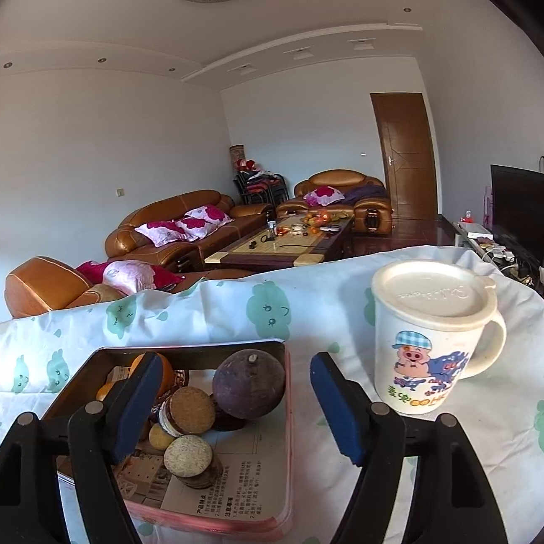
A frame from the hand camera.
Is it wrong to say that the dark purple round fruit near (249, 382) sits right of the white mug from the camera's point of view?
yes
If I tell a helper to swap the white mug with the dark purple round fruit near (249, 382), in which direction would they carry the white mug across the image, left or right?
left
